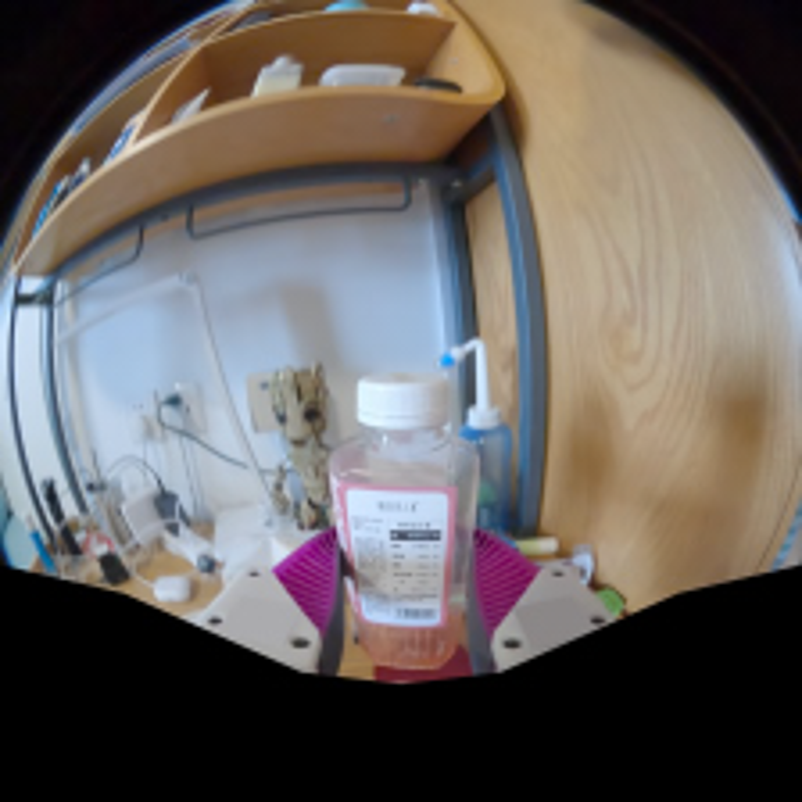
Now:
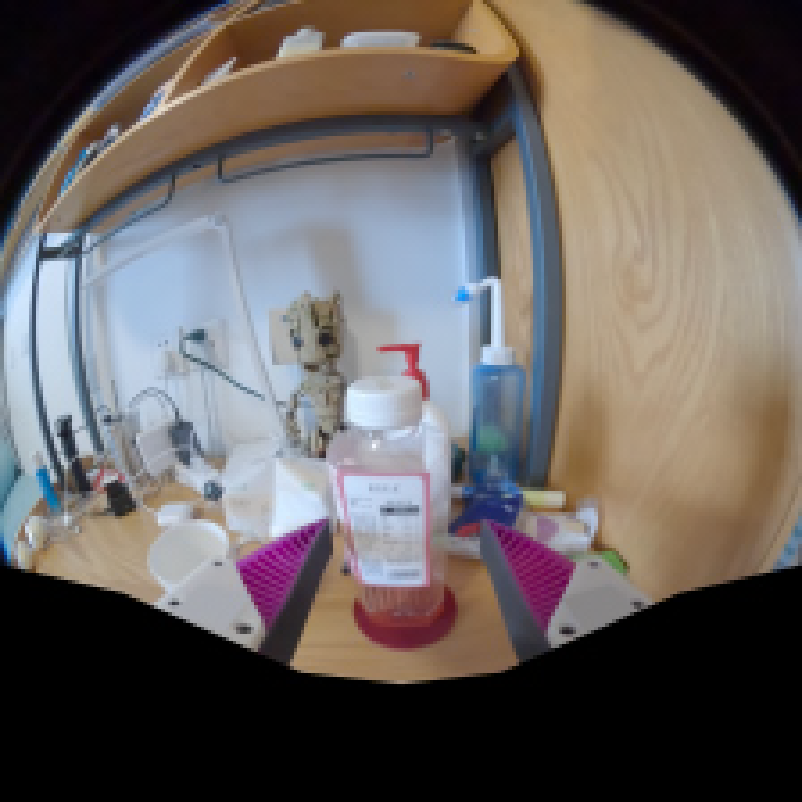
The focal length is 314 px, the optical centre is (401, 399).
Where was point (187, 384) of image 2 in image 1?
[167, 451]
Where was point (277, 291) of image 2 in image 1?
[253, 355]
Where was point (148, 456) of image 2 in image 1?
[137, 528]
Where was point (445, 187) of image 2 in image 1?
[420, 241]
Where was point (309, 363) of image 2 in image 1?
[295, 438]
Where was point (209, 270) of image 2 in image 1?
[181, 331]
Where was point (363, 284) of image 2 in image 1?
[340, 346]
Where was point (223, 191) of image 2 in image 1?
[193, 247]
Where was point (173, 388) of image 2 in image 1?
[152, 455]
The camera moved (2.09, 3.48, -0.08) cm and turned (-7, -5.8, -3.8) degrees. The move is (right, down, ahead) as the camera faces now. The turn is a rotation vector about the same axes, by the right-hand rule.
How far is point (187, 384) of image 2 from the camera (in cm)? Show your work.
In image 1: (167, 451)
Lens distortion: too large to triangulate
Depth by eye ≈ 46.1 cm
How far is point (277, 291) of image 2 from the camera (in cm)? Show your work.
In image 1: (253, 355)
Lens distortion: too large to triangulate
Depth by eye ≈ 44.5 cm
